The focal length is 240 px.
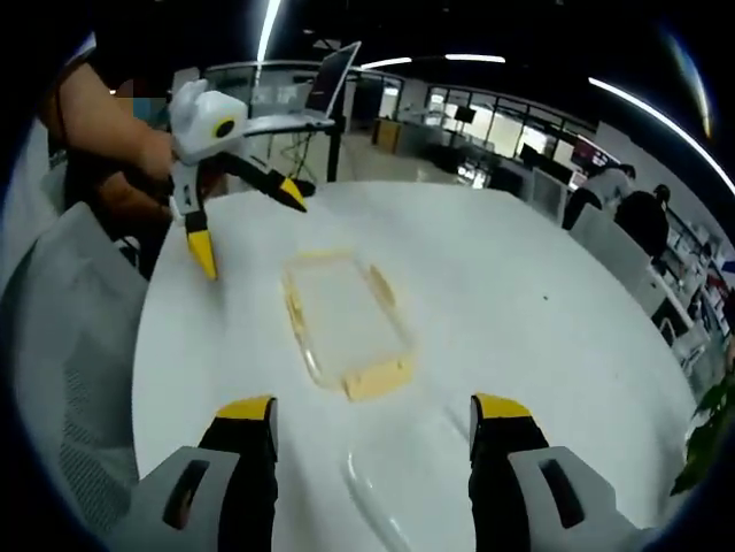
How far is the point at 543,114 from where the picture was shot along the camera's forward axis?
300.0cm

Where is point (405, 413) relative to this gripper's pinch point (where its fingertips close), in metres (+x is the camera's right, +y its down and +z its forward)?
(0.019, 0.059, 0.063)

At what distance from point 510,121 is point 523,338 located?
5498 mm

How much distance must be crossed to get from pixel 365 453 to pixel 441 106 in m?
6.353

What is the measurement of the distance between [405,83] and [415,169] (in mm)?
2917

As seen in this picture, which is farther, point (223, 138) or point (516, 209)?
point (516, 209)

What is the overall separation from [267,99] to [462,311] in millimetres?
5940

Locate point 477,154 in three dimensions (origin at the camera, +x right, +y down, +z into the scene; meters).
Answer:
(2.074, -2.515, 3.967)

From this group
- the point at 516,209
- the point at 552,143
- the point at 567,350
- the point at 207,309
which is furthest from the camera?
the point at 552,143

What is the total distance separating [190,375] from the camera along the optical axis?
0.563ft

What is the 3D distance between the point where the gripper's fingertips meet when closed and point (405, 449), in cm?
9.2

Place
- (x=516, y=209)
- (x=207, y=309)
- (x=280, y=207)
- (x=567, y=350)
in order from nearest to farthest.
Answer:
(x=207, y=309), (x=567, y=350), (x=280, y=207), (x=516, y=209)

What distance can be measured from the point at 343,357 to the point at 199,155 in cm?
25.3

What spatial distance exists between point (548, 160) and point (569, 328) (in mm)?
4085

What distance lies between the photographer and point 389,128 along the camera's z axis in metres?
4.210

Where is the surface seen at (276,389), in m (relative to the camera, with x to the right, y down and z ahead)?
(-0.083, 0.093, 0.188)

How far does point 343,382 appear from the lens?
20.1 cm

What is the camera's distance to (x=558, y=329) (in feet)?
0.993

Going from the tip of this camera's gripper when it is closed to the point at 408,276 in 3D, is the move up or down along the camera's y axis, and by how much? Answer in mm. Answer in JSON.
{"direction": "up", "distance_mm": 64}

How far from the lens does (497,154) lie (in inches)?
146.64

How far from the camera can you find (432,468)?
153 mm

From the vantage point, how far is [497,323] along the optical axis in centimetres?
29.3

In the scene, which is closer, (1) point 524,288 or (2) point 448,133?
(1) point 524,288

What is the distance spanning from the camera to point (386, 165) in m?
3.714

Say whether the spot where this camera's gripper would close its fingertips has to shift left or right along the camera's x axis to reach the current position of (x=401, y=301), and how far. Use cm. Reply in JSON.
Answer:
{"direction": "right", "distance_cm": 2.5}

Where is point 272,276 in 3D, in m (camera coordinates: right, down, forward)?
(-0.126, -0.008, 0.292)

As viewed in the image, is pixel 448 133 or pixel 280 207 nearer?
pixel 280 207
